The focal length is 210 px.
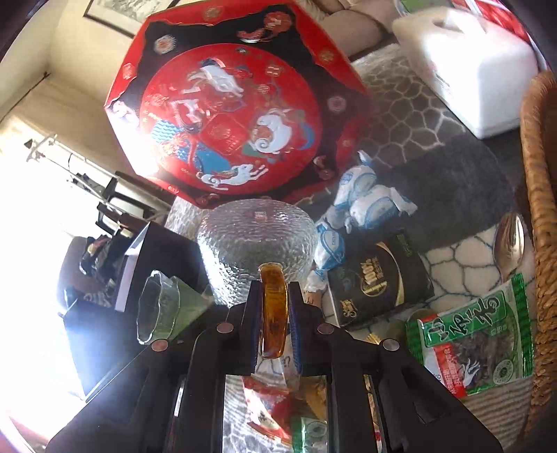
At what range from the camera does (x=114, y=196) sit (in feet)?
4.326

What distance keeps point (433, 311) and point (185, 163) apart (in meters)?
0.239

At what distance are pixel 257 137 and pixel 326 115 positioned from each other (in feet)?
0.195

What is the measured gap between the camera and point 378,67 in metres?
0.239

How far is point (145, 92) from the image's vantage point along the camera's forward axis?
0.401 ft

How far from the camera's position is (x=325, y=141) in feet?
0.553

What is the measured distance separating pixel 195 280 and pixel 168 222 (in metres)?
0.423

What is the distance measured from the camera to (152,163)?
0.188 meters

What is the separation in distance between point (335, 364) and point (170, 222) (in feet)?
2.319

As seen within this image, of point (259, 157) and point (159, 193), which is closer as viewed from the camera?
point (259, 157)

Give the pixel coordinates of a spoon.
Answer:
[510,240]

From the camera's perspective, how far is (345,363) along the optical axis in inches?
2.39

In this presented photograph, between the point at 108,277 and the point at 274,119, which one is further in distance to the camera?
the point at 108,277

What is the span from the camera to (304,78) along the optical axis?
12.1cm

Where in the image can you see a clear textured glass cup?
(258, 240)

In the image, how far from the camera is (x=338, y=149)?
0.576ft

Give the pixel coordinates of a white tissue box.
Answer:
[467, 63]

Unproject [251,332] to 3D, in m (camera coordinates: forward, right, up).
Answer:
(0.083, -0.010, -0.041)

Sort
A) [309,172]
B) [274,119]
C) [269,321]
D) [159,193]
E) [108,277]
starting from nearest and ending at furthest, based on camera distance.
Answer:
[269,321], [274,119], [309,172], [108,277], [159,193]

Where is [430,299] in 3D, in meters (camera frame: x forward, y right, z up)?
(0.112, 0.106, -0.044)

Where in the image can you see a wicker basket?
(540, 209)
